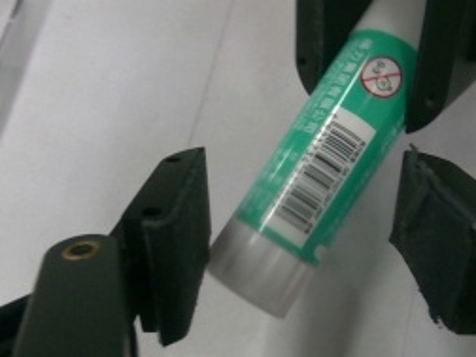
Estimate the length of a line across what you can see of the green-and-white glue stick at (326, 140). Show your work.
Physical size ≈ 2.2 cm
Edges: (296, 121), (372, 171)
Size in pixels = sqrt((372 - 296)^2 + (171 - 121)^2) = 91 px
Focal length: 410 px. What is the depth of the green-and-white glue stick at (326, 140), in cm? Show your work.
Depth = focal length * physical size / size in pixels = 410 * 2.2 / 91 = 9.9 cm
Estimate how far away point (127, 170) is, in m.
0.167
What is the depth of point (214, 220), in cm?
15.2
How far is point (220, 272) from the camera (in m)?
0.091
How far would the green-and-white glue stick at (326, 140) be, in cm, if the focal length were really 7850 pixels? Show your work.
Depth = focal length * physical size / size in pixels = 7850 * 2.2 / 91 = 189.8 cm
